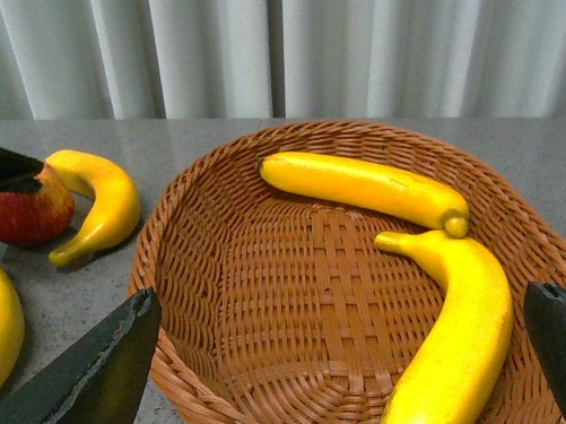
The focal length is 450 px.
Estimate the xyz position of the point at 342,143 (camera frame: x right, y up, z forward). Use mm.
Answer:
(57, 65, 422)

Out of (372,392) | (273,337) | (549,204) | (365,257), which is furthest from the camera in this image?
(549,204)

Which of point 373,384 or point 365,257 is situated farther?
point 365,257

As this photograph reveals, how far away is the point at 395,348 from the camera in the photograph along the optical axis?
271 mm

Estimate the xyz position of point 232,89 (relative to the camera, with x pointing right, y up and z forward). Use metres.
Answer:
(-0.073, 0.175, 0.640)

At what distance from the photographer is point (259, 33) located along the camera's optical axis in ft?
1.904

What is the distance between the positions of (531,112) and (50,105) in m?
0.696

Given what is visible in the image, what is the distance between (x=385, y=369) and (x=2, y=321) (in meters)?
0.226

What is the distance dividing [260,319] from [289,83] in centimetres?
41.3

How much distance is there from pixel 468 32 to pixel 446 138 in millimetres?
146

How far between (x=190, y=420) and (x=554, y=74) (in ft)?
2.105

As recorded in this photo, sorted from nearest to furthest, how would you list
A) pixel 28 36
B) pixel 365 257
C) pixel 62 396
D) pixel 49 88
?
1. pixel 62 396
2. pixel 365 257
3. pixel 28 36
4. pixel 49 88

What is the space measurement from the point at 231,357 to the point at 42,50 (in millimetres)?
545

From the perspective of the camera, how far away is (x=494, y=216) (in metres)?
0.319

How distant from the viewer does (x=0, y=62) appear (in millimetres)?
644

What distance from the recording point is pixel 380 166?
1.248 ft

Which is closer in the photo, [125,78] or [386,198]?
[386,198]

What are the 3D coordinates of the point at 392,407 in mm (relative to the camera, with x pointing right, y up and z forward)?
(49, -87, 201)

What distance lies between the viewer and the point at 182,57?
60.5cm

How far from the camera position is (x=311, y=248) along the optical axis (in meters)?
0.356

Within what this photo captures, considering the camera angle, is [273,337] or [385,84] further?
[385,84]

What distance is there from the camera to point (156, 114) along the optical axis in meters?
0.674

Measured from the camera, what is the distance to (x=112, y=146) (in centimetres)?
56.5
